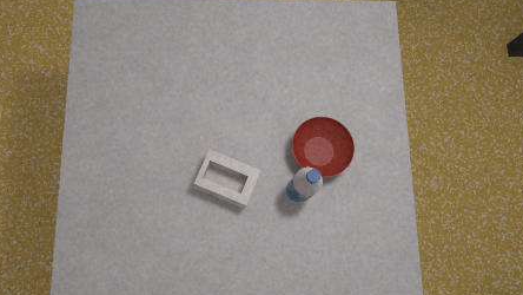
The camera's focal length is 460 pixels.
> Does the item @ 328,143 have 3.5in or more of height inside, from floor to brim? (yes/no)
no
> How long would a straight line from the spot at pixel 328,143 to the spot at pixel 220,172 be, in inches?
11.4in
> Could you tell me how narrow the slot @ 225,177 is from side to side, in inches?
1.9in
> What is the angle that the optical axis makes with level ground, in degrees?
72°
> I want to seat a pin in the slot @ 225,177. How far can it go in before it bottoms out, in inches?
1.7in
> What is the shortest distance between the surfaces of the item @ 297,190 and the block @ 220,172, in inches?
3.0in
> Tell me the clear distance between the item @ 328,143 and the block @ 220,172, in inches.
3.6in
